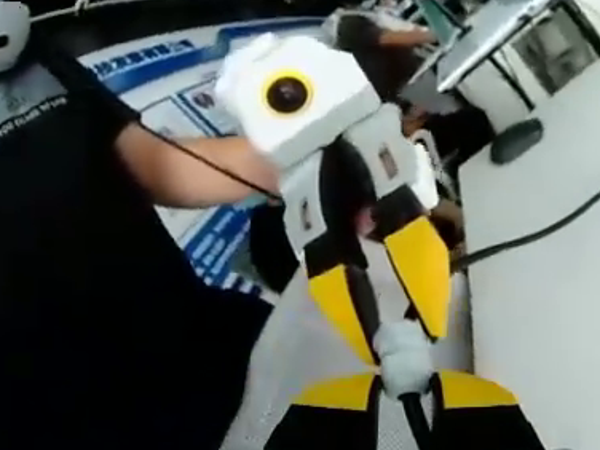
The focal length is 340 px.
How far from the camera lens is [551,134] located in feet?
1.189

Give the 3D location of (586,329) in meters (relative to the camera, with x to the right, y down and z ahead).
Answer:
(0.201, 0.082, 0.171)

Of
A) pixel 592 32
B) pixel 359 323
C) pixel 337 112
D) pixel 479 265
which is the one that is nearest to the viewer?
pixel 359 323

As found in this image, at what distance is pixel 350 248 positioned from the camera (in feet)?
0.568

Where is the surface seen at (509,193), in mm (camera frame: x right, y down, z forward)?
(267, -39, 372)

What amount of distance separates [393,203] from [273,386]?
20.1 cm

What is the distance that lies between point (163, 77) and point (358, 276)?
2290 mm

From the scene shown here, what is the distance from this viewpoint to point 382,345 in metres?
0.117

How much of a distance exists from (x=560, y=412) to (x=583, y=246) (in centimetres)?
15.3

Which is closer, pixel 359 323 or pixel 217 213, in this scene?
pixel 359 323

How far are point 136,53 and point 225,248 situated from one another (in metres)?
1.508

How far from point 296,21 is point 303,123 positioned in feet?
13.660

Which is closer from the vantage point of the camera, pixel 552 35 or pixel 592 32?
pixel 592 32

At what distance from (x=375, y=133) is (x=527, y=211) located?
0.849 feet

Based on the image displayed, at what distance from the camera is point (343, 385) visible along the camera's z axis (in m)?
0.096

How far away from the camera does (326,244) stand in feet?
0.545

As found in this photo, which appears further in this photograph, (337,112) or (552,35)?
(552,35)

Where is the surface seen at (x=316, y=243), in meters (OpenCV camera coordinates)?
(0.008, 0.009, 0.171)

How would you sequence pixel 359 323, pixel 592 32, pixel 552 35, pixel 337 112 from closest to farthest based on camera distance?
1. pixel 359 323
2. pixel 337 112
3. pixel 592 32
4. pixel 552 35

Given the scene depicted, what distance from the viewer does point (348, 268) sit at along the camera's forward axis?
0.158 metres

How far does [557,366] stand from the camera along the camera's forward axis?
6.94 inches

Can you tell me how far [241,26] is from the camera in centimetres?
285.6

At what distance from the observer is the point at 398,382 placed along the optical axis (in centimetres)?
10.4
